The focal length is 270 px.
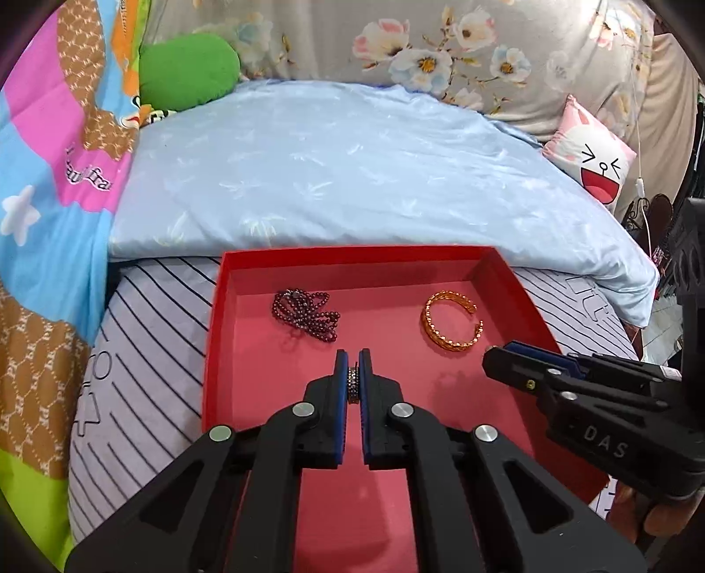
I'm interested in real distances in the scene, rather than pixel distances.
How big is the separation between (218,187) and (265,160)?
0.09m

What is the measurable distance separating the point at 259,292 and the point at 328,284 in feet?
0.19

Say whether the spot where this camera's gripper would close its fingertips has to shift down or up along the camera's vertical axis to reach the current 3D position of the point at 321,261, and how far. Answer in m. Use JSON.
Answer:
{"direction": "up", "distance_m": 0.054}

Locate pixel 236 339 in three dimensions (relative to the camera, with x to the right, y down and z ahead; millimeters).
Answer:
(-88, 40, 189)

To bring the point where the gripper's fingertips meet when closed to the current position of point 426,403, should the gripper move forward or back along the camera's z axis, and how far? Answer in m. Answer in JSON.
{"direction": "forward", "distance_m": 0.046}

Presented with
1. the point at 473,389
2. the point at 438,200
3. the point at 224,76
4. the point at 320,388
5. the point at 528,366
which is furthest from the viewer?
the point at 224,76

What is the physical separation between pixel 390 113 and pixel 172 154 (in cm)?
52.9

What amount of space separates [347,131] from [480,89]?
0.74 metres

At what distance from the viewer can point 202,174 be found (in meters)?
0.27

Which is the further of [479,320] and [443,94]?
[443,94]

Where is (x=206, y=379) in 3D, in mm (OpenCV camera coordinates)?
(-76, 48, 121)

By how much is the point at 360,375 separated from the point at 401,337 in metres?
0.12

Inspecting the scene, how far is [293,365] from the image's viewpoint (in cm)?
18.4

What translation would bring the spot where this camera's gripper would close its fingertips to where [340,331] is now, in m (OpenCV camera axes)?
(-0.009, 0.000, 0.078)

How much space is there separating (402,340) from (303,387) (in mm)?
85

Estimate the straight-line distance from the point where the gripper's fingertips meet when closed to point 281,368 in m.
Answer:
0.07

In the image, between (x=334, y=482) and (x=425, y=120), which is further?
(x=425, y=120)

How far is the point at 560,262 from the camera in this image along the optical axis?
0.29 meters

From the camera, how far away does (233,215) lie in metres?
0.23

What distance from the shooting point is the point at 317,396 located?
0.288 feet

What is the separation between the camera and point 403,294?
0.24 metres

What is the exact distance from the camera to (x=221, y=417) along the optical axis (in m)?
0.13

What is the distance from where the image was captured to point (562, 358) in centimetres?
11.8

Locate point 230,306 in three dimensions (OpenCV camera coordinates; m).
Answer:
(-0.091, 0.015, 0.188)

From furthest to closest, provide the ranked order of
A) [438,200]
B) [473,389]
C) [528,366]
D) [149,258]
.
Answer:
1. [438,200]
2. [149,258]
3. [473,389]
4. [528,366]

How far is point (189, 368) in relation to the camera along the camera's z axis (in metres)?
0.17
